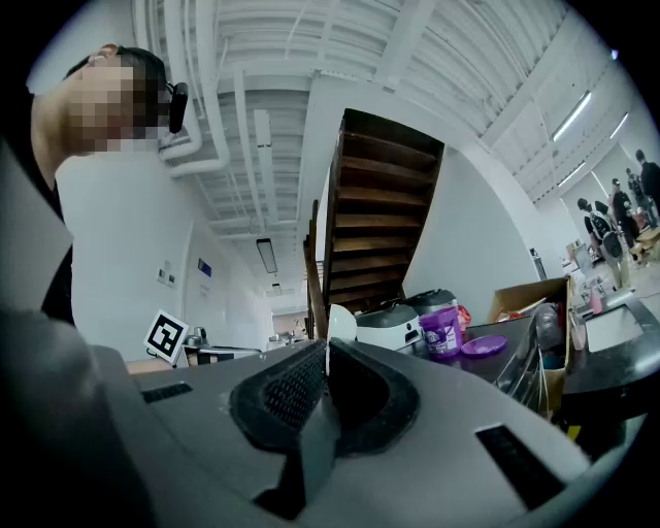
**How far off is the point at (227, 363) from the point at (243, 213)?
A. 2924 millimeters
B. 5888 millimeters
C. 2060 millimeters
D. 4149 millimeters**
C

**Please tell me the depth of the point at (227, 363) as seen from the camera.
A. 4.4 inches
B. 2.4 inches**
B

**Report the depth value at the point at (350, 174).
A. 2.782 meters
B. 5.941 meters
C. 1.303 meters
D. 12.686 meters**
C

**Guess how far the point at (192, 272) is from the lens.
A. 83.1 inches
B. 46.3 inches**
B

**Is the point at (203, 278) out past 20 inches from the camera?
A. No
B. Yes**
B

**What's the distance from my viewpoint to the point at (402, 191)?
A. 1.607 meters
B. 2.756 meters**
A

